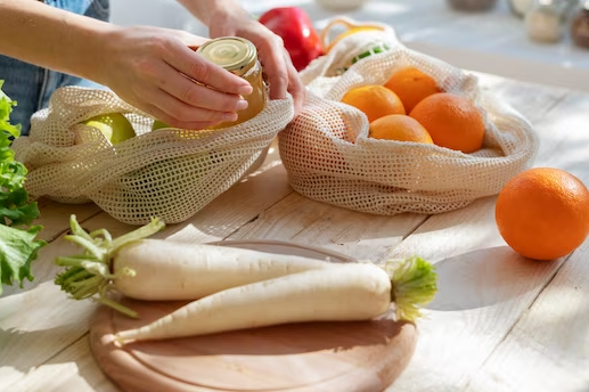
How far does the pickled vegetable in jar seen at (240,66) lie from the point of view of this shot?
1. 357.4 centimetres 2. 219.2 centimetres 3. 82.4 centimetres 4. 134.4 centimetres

4

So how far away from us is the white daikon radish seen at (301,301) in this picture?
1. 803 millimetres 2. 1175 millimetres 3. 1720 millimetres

2

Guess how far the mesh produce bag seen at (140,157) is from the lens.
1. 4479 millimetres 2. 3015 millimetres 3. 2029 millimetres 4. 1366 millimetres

4

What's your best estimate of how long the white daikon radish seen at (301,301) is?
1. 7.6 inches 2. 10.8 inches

2

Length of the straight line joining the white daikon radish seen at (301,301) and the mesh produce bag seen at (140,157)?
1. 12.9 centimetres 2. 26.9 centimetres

2

